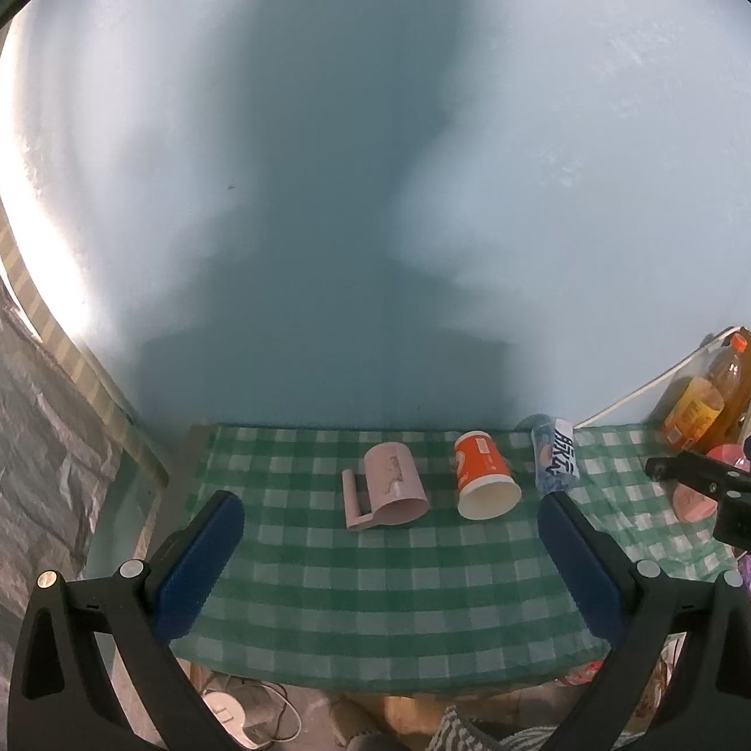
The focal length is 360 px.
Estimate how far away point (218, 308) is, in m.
0.421
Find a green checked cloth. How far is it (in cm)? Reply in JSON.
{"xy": [443, 603], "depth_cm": 38.5}
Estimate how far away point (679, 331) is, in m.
0.430
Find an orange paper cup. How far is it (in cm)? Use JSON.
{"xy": [489, 491], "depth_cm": 44.3}
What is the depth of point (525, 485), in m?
0.509
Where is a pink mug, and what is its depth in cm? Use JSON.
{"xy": [392, 480], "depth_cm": 43.8}
